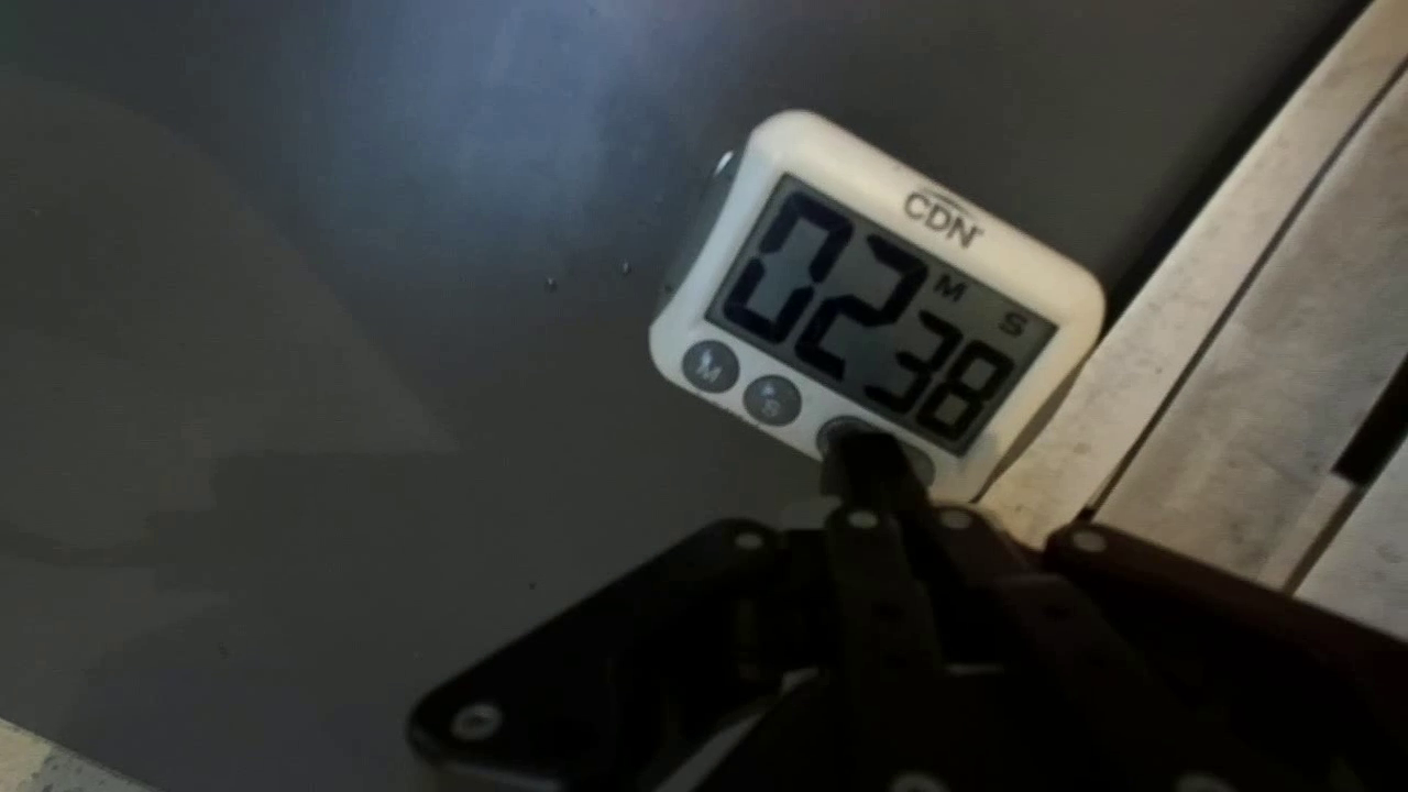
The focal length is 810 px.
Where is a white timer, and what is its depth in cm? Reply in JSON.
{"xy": [867, 309], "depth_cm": 16.3}
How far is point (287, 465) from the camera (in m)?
0.220
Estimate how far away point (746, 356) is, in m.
0.168
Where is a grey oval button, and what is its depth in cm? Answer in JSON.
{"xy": [843, 425], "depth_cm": 16.8}
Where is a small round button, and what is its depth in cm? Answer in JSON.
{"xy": [770, 397], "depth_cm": 16.9}
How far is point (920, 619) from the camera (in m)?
0.095
